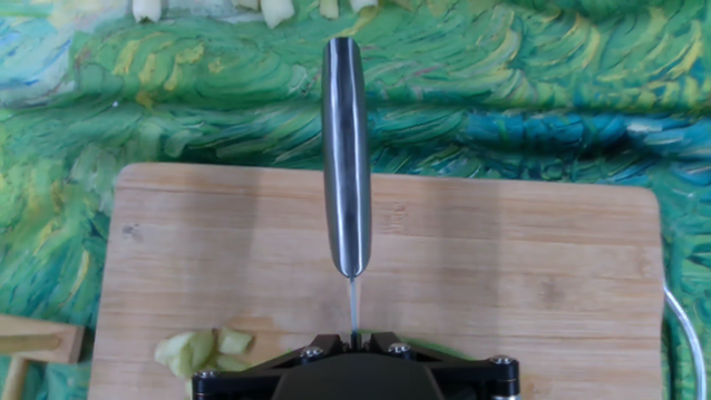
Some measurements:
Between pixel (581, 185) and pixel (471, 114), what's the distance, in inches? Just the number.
3.3
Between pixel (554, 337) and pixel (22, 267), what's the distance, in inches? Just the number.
12.8
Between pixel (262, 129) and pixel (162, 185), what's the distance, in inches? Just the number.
2.7
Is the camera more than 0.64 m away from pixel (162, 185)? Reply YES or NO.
NO
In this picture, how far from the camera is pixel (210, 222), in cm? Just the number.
30.3
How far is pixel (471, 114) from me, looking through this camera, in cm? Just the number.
32.9
